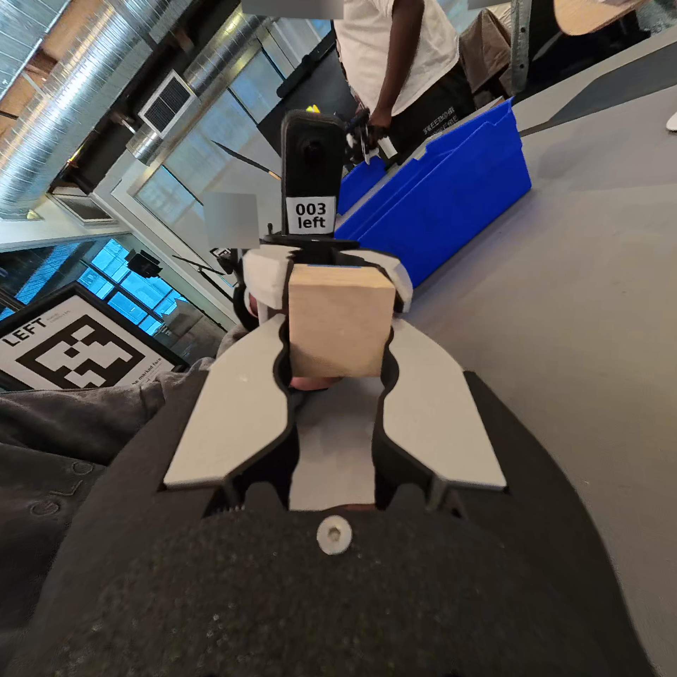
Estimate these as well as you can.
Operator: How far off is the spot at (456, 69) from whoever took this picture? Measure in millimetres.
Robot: It's roughly 1007 millimeters from the lens.
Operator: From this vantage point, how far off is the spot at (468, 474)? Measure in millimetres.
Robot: The camera is 63 millimeters from the spot at (468, 474).
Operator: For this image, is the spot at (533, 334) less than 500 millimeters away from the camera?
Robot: yes
